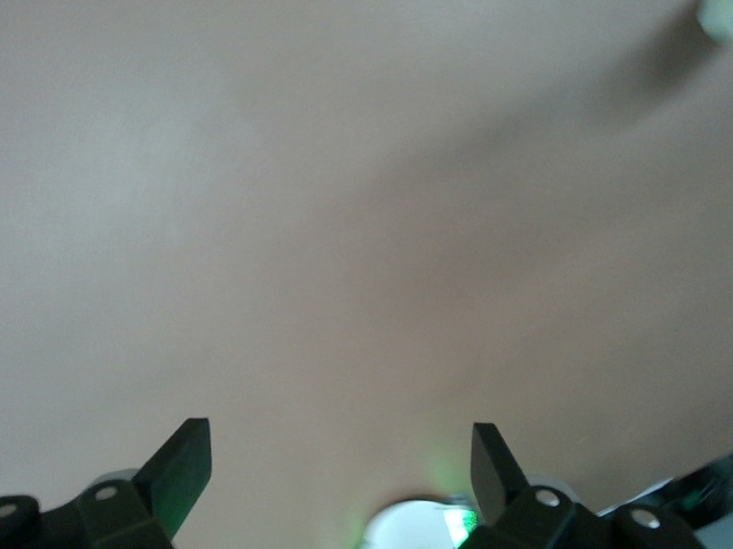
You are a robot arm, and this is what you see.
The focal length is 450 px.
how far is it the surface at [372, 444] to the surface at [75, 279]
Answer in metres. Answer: My estimate is 0.448 metres.
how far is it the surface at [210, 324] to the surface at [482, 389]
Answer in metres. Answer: My estimate is 0.393 metres.
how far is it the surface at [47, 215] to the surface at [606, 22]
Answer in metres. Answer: My estimate is 0.660 metres.
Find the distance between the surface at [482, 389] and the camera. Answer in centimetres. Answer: Roughly 65.3 centimetres from the viewpoint.
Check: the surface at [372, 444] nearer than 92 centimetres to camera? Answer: Yes.
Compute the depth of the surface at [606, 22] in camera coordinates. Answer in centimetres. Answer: 50.1 centimetres.
